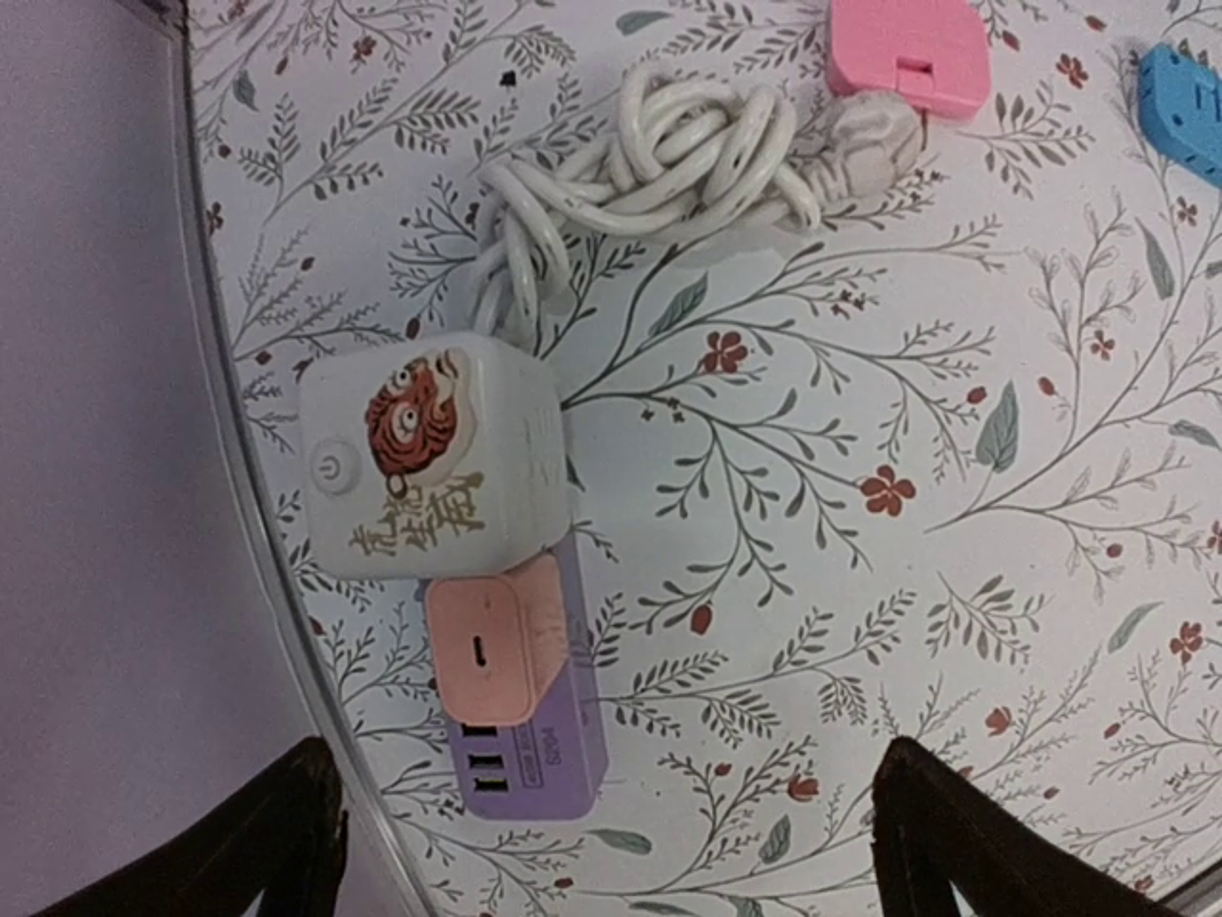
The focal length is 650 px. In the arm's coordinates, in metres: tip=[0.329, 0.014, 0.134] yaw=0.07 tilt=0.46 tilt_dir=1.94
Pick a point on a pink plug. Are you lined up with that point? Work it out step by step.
Pink plug: at (499, 629)
Spot straight below the gripper: (663, 599)
Offset right in the picture ≈ -0.038 m
Offset up in the picture ≈ 0.008 m (measured parallel to the ground, though from here the point appears below the landing spot)
Picture right, in the arm's axes = (cos(yaw), sin(yaw)) = (cos(0.07), sin(0.07)) = (0.998, 0.070)
Picture up, in the arm's axes = (-sin(yaw), cos(yaw)) = (-0.070, 0.998)
Move = offset right × picture right + offset up × picture up = -0.038 × (0.998, 0.070) + 0.008 × (-0.070, 0.998) = (-0.038, 0.005) m
New position = tip + move = (0.329, 0.014) + (-0.038, 0.005) = (0.291, 0.019) m
Length of the move = √((-0.038)² + 0.005²) = 0.038 m
Lined up (within 0.02 m)? 0.038 ≥ 0.02, so no
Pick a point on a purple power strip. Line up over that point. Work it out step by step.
Purple power strip: at (537, 772)
Spot straight below the gripper: (663, 599)
Offset right in the picture ≈ -0.039 m
Offset up in the picture ≈ -0.055 m
Picture right, in the arm's axes = (cos(yaw), sin(yaw)) = (cos(0.07), sin(0.07)) = (0.998, 0.070)
Picture up, in the arm's axes = (-sin(yaw), cos(yaw)) = (-0.070, 0.998)
Move = offset right × picture right + offset up × picture up = -0.039 × (0.998, 0.070) + (-0.055) × (-0.070, 0.998) = (-0.035, -0.058) m
New position = tip + move = (0.329, 0.014) + (-0.035, -0.058) = (0.294, -0.044) m
Length of the move = √((-0.035)² + (-0.058)²) = 0.068 m
Lined up before the move (within 0.02 m)? 0.068 ≥ 0.02, so no
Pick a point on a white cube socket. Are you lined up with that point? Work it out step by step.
White cube socket: at (434, 438)
Spot straight below the gripper: (663, 599)
Offset right in the picture ≈ -0.046 m
Offset up in the picture ≈ 0.055 m
Picture right, in the arm's axes = (cos(yaw), sin(yaw)) = (cos(0.07), sin(0.07)) = (0.998, 0.070)
Picture up, in the arm's axes = (-sin(yaw), cos(yaw)) = (-0.070, 0.998)
Move = offset right × picture right + offset up × picture up = -0.046 × (0.998, 0.070) + 0.055 × (-0.070, 0.998) = (-0.050, 0.052) m
New position = tip + move = (0.329, 0.014) + (-0.050, 0.052) = (0.279, 0.066) m
Length of the move = √((-0.050)² + 0.052²) = 0.072 m
Lined up (within 0.02 m)? 0.072 ≥ 0.02, so no
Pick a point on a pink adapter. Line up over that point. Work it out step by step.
Pink adapter: at (919, 48)
Spot straight below the gripper: (663, 599)
Offset right in the picture ≈ 0.103 m
Offset up in the picture ≈ 0.205 m
Picture right, in the arm's axes = (cos(yaw), sin(yaw)) = (cos(0.07), sin(0.07)) = (0.998, 0.070)
Picture up, in the arm's axes = (-sin(yaw), cos(yaw)) = (-0.070, 0.998)
Move = offset right × picture right + offset up × picture up = 0.103 × (0.998, 0.070) + 0.205 × (-0.070, 0.998) = (0.088, 0.212) m
New position = tip + move = (0.329, 0.014) + (0.088, 0.212) = (0.417, 0.226) m
Length of the move = √(0.088² + 0.212²) = 0.230 m
Lined up before the move (within 0.02 m)? 0.230 ≥ 0.02, so no
